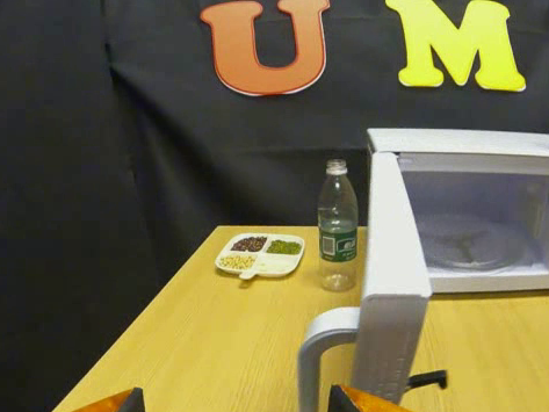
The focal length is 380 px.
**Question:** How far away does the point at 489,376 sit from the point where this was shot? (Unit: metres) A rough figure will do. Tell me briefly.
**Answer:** The estimated depth of the point at 489,376 from the camera is 0.34 m.

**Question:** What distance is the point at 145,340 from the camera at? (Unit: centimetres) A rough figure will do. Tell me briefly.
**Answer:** The distance between the lens and the point at 145,340 is 46 cm.

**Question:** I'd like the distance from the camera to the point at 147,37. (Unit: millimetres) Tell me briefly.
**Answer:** The distance from the camera to the point at 147,37 is 817 mm.

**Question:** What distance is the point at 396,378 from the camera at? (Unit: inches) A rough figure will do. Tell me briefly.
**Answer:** The range from the camera to the point at 396,378 is 6 in.

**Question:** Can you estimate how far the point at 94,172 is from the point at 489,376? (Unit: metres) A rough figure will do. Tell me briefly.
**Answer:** The distance separating the point at 489,376 and the point at 94,172 is roughly 0.88 m.

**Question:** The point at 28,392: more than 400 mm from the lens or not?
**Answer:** yes

